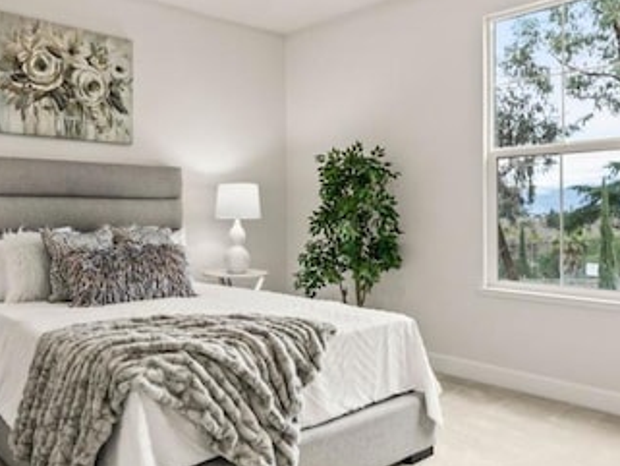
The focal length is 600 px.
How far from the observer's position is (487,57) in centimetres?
420

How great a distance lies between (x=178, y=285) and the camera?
3.28 metres

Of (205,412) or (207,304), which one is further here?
(207,304)

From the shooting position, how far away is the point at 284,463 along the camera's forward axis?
6.84ft

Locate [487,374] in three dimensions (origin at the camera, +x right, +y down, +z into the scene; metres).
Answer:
(1.14, 0.93, 4.17)

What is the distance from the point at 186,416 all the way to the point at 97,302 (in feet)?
4.23

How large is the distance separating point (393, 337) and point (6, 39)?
2911 mm

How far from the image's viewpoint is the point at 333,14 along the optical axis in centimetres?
493

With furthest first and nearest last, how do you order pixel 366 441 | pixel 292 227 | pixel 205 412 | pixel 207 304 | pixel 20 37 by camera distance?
pixel 292 227
pixel 20 37
pixel 207 304
pixel 366 441
pixel 205 412

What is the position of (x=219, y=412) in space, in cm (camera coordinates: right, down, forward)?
(-29, 57, 187)

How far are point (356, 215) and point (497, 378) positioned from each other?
1.40 m

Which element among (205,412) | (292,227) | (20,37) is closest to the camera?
(205,412)

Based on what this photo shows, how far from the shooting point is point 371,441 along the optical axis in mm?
2529

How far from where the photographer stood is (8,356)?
241 centimetres

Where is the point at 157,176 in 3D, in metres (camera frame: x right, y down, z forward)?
(-1.12, -0.41, 4.28)

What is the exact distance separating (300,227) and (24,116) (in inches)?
98.8

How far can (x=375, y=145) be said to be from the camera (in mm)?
4746

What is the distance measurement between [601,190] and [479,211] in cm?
70

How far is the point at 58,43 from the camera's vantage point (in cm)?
379

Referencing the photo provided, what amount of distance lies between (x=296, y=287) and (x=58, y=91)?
94.2 inches

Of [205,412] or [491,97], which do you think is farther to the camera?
[491,97]

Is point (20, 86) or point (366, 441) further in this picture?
point (20, 86)

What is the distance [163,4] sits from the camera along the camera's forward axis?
4.44 metres
